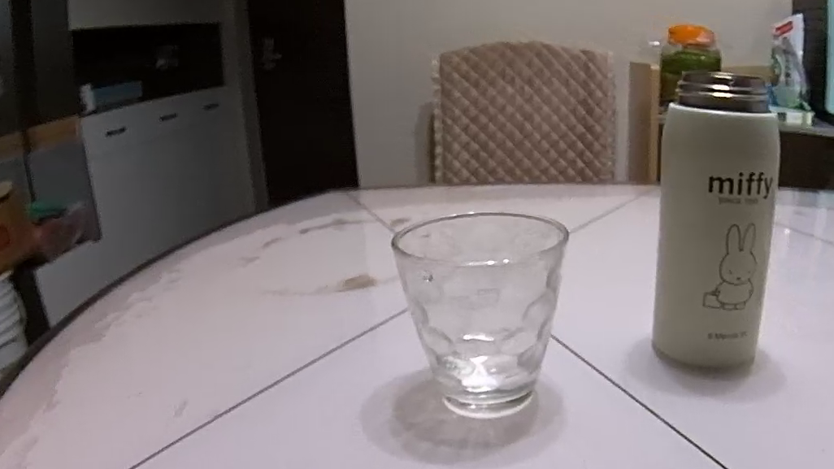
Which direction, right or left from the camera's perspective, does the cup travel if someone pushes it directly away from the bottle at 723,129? Left
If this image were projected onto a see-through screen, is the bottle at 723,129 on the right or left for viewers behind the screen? Left
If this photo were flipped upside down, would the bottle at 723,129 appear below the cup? Yes
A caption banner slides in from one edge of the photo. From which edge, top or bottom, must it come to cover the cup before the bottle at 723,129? Bottom
